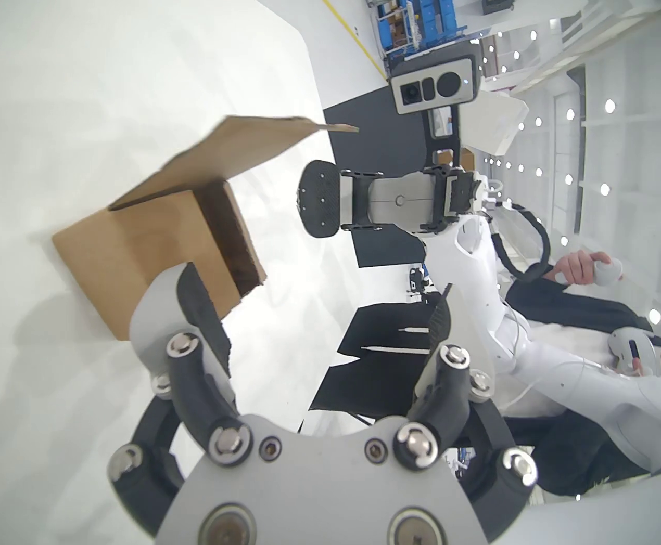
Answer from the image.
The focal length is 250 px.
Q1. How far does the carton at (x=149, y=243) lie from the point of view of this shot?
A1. I'd estimate 13.0 cm.

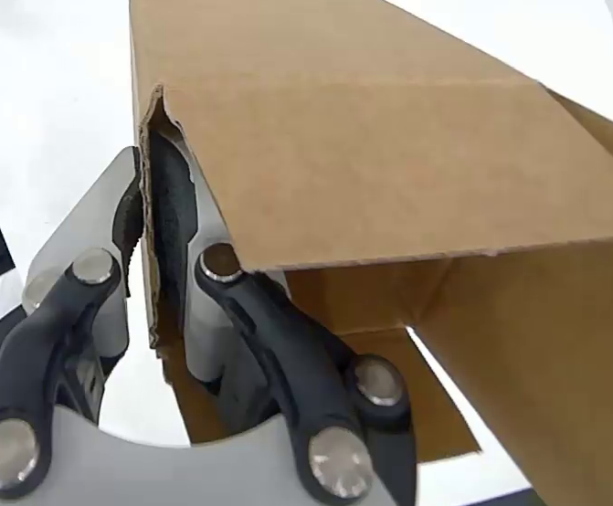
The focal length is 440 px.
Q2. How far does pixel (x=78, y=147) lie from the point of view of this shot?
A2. I'd estimate 37.6 cm.

